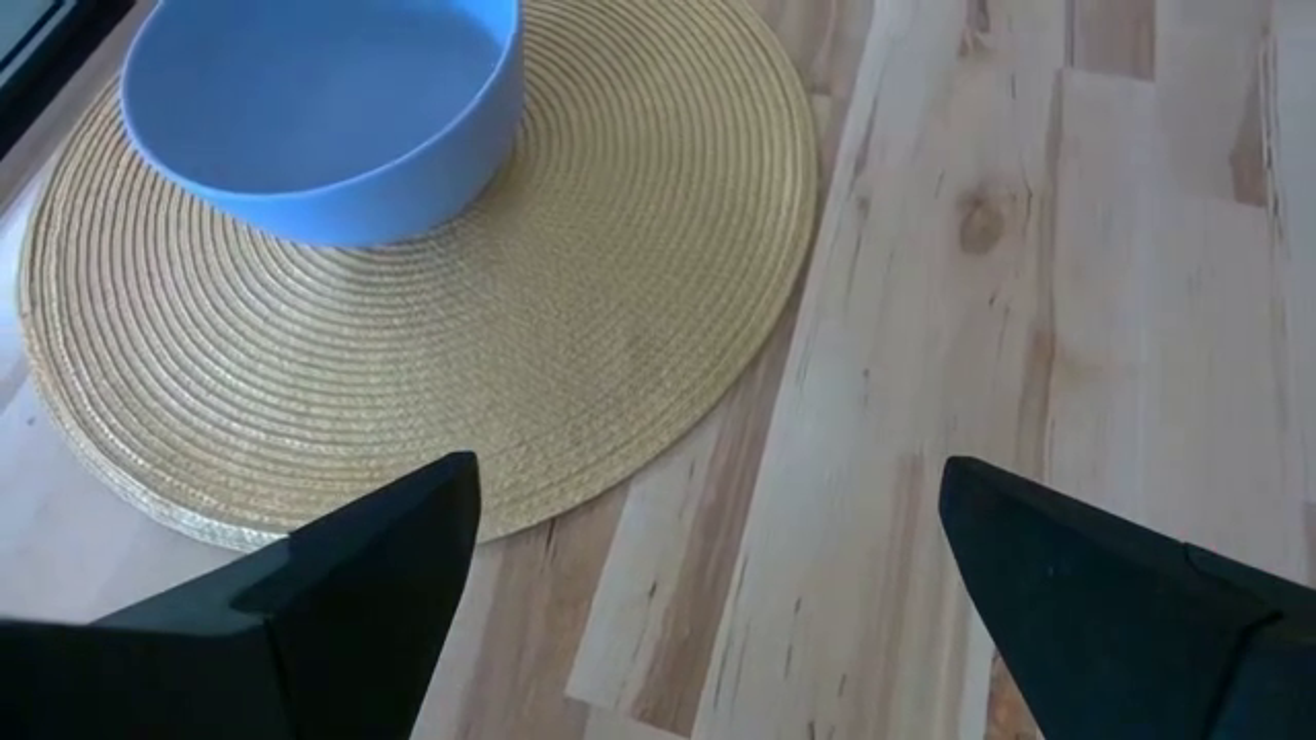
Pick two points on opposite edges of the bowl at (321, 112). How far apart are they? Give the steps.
Actual size ≈ 13.5 cm
Edges: (126, 123), (515, 123)
Apparent size = 515 - 126 = 389 px
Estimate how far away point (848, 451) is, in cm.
25.3
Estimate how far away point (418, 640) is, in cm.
8.6
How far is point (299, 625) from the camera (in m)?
0.06
